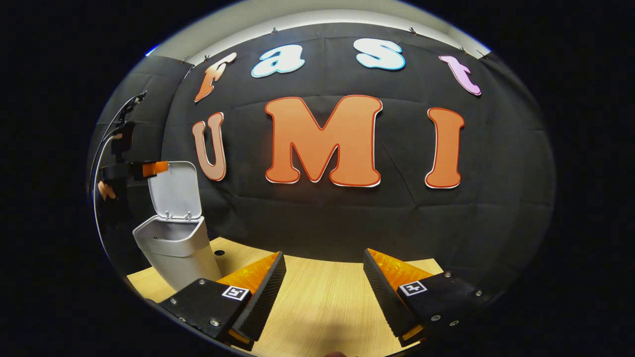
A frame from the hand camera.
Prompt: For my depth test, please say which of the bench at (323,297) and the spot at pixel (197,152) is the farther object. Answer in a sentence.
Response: Ranking the bench at (323,297) and the spot at pixel (197,152) by depth, the farther comes out as the spot at pixel (197,152).

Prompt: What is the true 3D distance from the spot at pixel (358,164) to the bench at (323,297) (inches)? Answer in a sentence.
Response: The straight-line distance between the spot at pixel (358,164) and the bench at (323,297) is 18.2 in.

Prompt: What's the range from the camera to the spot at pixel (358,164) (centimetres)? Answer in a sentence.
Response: In camera coordinates, the spot at pixel (358,164) has a depth of 41.9 cm.

